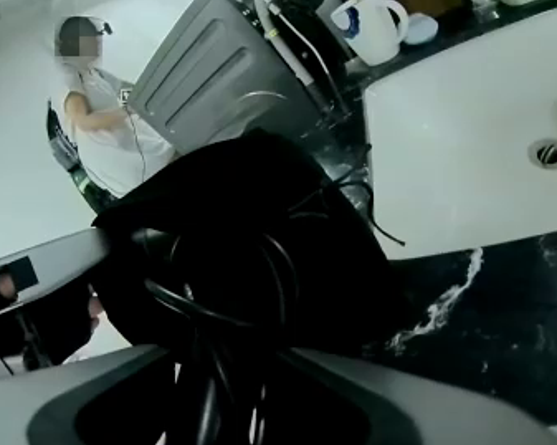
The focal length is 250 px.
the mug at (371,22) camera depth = 11.2 in
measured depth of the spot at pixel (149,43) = 85.9 in
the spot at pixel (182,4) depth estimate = 102.9 in
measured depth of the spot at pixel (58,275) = 4.5 in
